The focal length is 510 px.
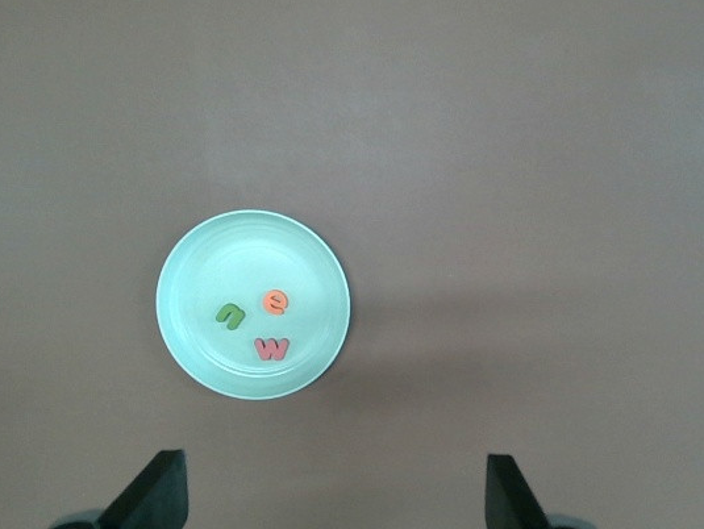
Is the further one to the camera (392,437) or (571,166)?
(392,437)

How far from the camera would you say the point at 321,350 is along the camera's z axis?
0.538m

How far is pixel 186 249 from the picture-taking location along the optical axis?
1.729 feet

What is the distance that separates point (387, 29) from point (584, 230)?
0.293 meters

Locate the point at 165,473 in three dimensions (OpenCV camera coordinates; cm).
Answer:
(-4.9, 5.5, 13.5)

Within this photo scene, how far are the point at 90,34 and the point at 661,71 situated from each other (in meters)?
0.583

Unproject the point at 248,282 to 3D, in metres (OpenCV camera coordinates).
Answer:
(-0.110, 0.019, 0.544)

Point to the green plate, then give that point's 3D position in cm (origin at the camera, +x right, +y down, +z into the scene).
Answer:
(194, 291), at (-16.6, 2.9, 54.5)

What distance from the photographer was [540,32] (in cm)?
51.2

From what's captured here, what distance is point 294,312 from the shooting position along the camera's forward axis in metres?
0.545

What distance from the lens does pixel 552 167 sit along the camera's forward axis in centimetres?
52.7

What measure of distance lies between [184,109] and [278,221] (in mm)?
150

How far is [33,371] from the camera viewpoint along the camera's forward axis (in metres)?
0.568

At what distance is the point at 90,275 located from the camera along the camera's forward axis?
554 mm

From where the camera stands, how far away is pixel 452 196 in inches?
21.00

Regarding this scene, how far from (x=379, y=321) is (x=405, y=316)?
0.095ft
